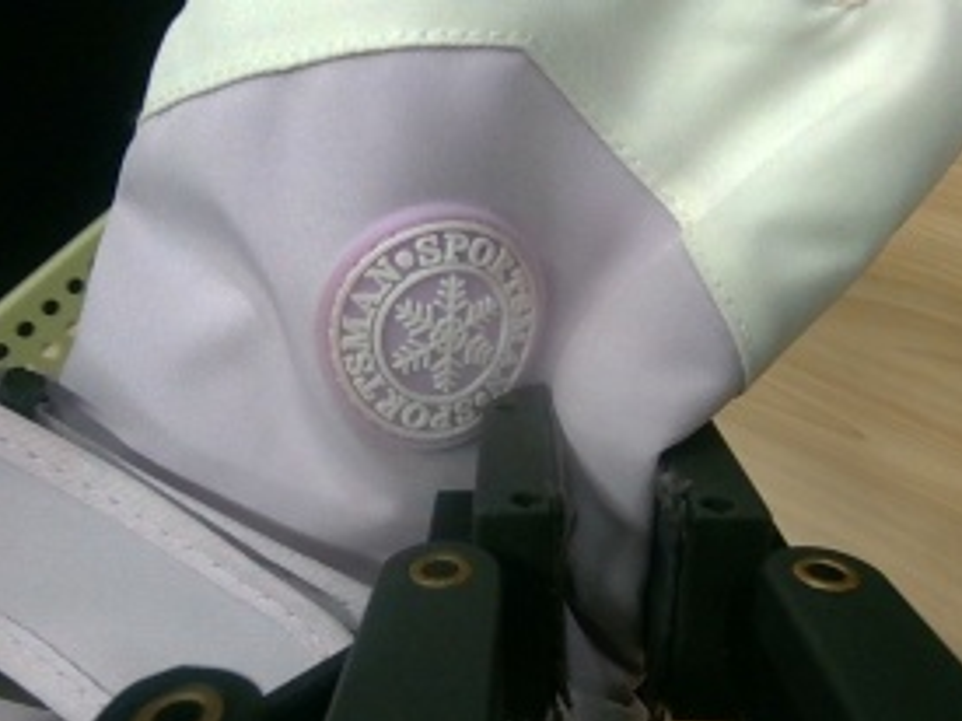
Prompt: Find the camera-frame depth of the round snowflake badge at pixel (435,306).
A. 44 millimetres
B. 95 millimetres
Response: B

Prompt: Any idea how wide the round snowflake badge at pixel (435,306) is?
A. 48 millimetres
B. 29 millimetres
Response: B

